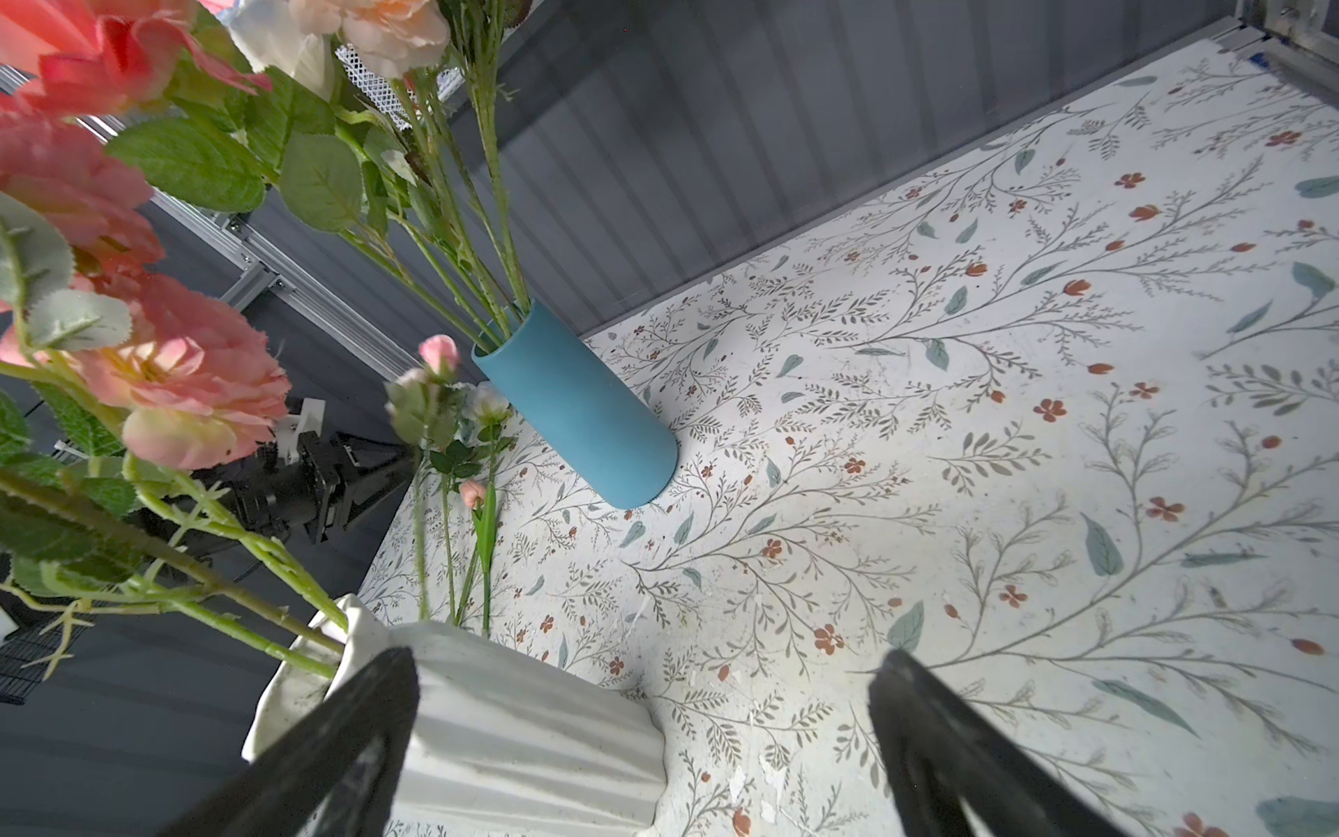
Q1. which direction does the white vase at (537, 751) need to be dragged to reach the pink bloom at (100, 50), right or left? Format: JSON
A1. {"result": "left"}

Q2. The blue vase at (611, 440) narrower than 200 millimetres? Format: JSON
A2. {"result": true}

Q3. To reach the blue vase at (611, 440), which way would the pink bloom at (100, 50) need to slide across the image, right or left? Format: JSON
A3. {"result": "right"}

Q4. Is the blue vase at (611, 440) farther from the camera or closer to it than the pink bloom at (100, 50)? Format: JSON
A4. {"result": "farther"}

Q5. does moving the pink bloom at (100, 50) to the white vase at (537, 751) mean bringing it closer to the camera or farther from the camera? Format: JSON
A5. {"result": "farther"}

